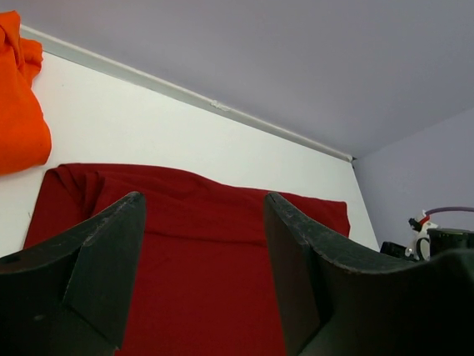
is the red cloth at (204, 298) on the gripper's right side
nope
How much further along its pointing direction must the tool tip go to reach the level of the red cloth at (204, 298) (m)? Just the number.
0.053
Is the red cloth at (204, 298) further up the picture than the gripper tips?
nope
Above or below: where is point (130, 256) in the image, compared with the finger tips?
below
